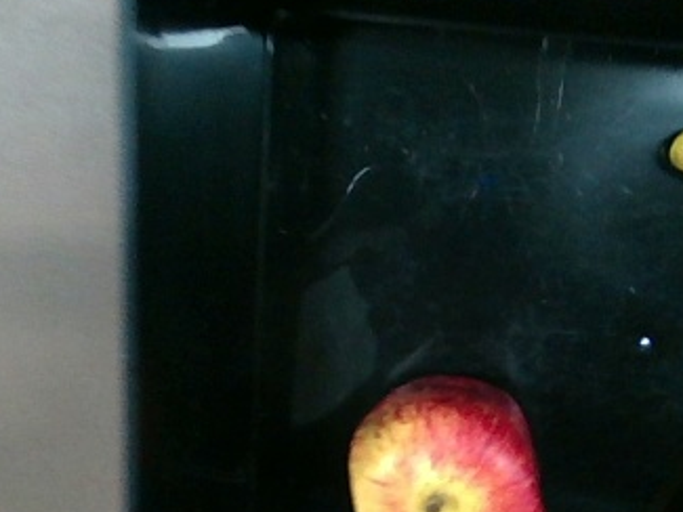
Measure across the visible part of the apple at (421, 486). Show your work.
Actual size ≈ 6.2 cm
Endpoints: (351, 498), (537, 467)
Size in the image = √((537 − 351)² + (498 − 467)²) = 189 px
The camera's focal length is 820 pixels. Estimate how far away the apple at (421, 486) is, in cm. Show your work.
Distance = focal length × actual size / size in the image = 820 × 6.2 / 189 = 26.9 cm
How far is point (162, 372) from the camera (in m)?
0.245
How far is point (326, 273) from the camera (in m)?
0.313
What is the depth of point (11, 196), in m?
0.318
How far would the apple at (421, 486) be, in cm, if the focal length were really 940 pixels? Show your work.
Distance = focal length × actual size / size in the image = 940 × 6.2 / 189 = 30.8 cm
